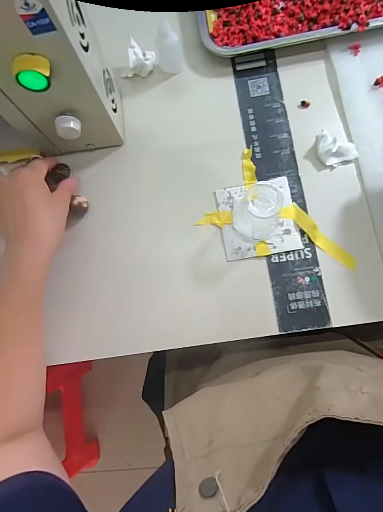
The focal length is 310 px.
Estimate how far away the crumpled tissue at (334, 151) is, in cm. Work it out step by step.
Edge pixels: (315, 150), (357, 150)
Actual size ≈ 5.0 cm
Size in pixels = 357 - 315 = 42 px
Distance = focal length * actual size / size in pixels = 310 * 5.0 / 42 = 36.9 cm
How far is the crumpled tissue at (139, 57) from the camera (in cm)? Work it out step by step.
Edge pixels: (130, 36), (130, 77)
Actual size ≈ 5.6 cm
Size in pixels = 77 - 36 = 41 px
Distance = focal length * actual size / size in pixels = 310 * 5.6 / 41 = 42.3 cm
